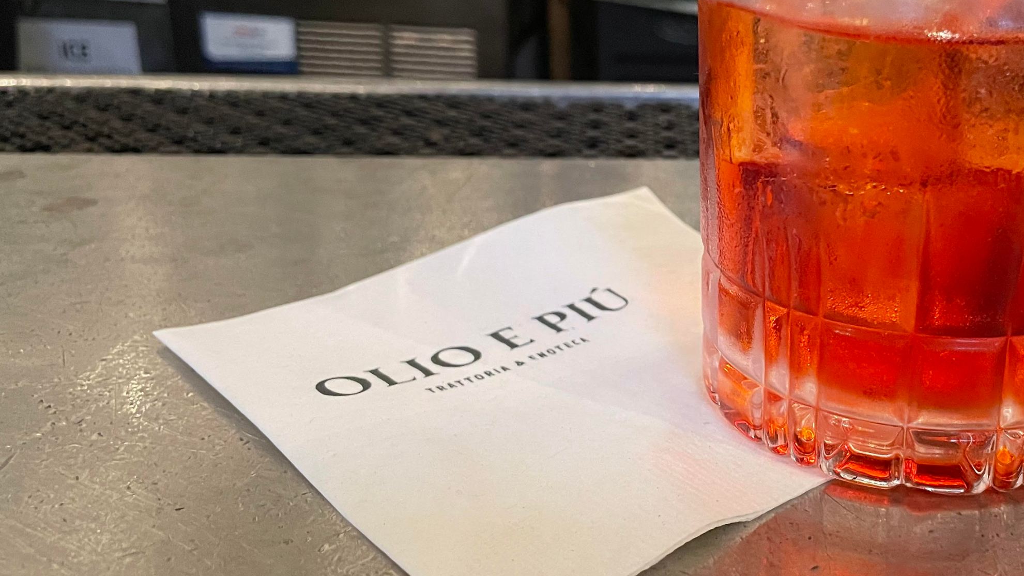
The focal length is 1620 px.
Estimate how far from the lens the white paper napkin is. Answer: Somewhere near 28.8 cm.
